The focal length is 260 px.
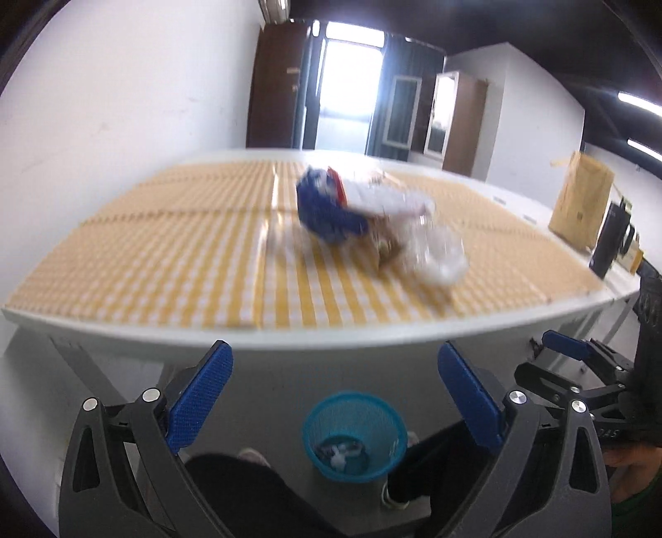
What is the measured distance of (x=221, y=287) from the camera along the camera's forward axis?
0.22 metres

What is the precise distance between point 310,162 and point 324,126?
2997 mm

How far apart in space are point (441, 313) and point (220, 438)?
33.18 inches

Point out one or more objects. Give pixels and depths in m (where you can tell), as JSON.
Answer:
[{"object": "yellow-checked tablecloth", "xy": [166, 265], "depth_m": 0.240}, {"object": "blue mesh bin", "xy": [354, 434]}]

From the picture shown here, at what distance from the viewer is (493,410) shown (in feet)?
0.21

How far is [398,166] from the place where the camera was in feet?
3.58

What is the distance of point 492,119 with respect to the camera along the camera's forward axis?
1917mm

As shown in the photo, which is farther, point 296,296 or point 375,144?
point 375,144

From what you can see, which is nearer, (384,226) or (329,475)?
(384,226)

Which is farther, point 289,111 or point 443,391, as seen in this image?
point 289,111

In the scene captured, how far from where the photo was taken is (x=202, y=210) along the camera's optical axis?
377 mm

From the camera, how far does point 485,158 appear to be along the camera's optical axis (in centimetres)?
215.0

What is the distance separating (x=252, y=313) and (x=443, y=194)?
71.5 centimetres

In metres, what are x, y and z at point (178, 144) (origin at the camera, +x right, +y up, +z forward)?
(-0.650, 0.539, 0.808)

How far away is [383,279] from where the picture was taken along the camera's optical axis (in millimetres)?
272

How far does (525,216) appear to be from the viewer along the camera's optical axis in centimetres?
76.7

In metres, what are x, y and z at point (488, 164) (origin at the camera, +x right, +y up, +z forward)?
(1.617, 1.158, 2.131)

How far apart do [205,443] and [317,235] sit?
0.82 meters
